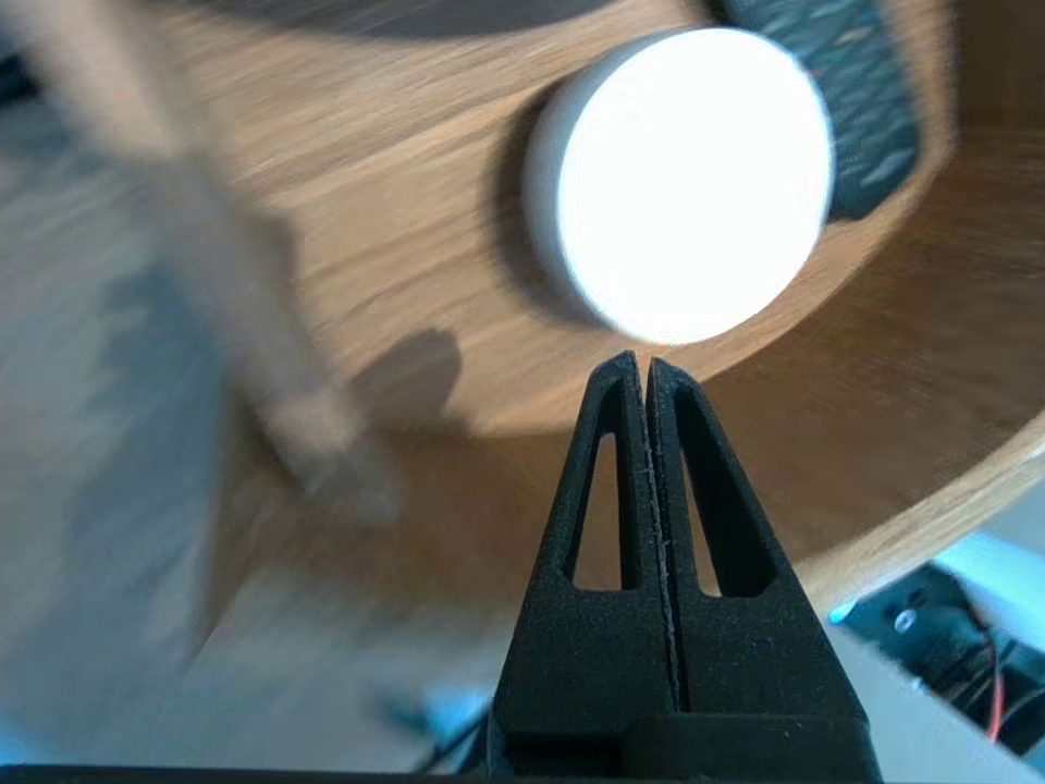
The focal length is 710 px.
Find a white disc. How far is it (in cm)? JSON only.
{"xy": [683, 156], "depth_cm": 17.2}
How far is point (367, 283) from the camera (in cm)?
19.4
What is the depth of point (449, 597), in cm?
14.6
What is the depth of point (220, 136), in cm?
17.1
